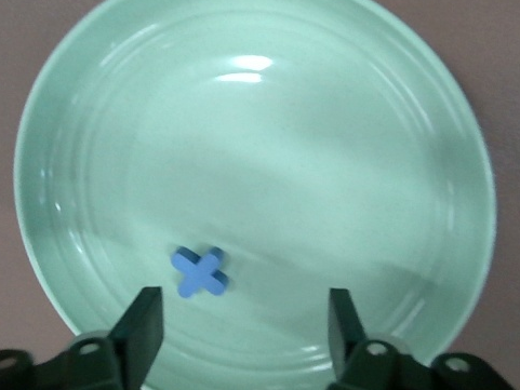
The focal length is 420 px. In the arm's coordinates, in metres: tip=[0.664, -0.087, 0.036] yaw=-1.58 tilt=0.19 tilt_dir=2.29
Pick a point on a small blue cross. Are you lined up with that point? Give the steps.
Small blue cross: at (201, 271)
Spot straight below the gripper: (259, 278)
Gap right in the picture ≈ -0.026 m
Gap up in the picture ≈ 0.005 m
Picture right, in the arm's axes = (cos(yaw), sin(yaw)) = (cos(-1.58), sin(-1.58)) = (-0.009, -1.000)
Picture up, in the arm's axes = (-sin(yaw), cos(yaw)) = (1.000, -0.009)
Move = gap right · picture right + gap up · picture up = -0.026 · (-0.009, -1.000) + 0.005 · (1.000, -0.009) = (0.005, 0.026) m
Goal = tip + move = (0.664, -0.087) + (0.005, 0.026) = (0.669, -0.061) m
Distance to move = √(0.005² + 0.026²) = 0.026 m
Lined up (within 0.02 m)? 0.026 ≥ 0.02, so no
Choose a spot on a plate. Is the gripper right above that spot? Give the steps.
Plate: at (396, 137)
Spot straight below the gripper: (259, 278)
Gap right in the picture ≈ 0.058 m
Gap up in the picture ≈ 0.069 m
Picture right, in the arm's axes = (cos(yaw), sin(yaw)) = (cos(-1.58), sin(-1.58)) = (-0.009, -1.000)
Picture up, in the arm's axes = (-sin(yaw), cos(yaw)) = (1.000, -0.009)
Move = gap right · picture right + gap up · picture up = 0.058 · (-0.009, -1.000) + 0.069 · (1.000, -0.009) = (0.068, -0.059) m
Goal = tip + move = (0.664, -0.087) + (0.068, -0.059) = (0.732, -0.146) m
Distance to move = √(0.068² + (-0.059)²) = 0.090 m
Lined up (within 0.02 m)? 0.090 ≥ 0.02, so no
